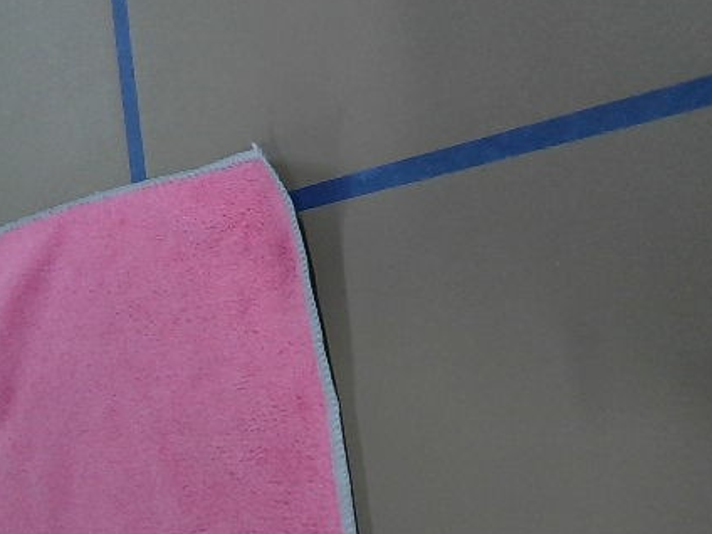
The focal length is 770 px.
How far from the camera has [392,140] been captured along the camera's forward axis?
31.4cm

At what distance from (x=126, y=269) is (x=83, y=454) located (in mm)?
97

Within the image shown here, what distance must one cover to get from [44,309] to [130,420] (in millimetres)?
86

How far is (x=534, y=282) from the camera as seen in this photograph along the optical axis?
0.283 m

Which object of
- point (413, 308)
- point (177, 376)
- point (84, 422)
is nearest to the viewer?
point (413, 308)

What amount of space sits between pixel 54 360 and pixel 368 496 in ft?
0.636

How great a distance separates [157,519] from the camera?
1.185 ft

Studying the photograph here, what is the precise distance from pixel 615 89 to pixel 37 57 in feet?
1.031

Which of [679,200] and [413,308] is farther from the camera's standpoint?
[413,308]

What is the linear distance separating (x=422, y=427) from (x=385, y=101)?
0.132 meters

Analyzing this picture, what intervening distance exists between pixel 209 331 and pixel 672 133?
211 mm

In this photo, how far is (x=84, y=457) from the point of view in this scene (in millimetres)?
391

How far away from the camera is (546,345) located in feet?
0.918

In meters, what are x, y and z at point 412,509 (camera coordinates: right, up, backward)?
(0.022, -0.095, -0.304)

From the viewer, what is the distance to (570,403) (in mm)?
275

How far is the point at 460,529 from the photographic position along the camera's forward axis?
29.3 centimetres

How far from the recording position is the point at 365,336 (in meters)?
0.317

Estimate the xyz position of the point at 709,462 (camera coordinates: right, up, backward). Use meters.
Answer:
(0.114, -0.063, -0.253)

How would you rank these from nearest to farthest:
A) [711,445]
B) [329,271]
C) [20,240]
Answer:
[711,445] → [329,271] → [20,240]

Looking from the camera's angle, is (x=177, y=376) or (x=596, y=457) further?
(x=177, y=376)

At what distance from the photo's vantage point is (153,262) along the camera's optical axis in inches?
14.70

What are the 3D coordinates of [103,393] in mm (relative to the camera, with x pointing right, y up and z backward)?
(-126, -63, -386)

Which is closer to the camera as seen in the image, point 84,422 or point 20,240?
point 84,422
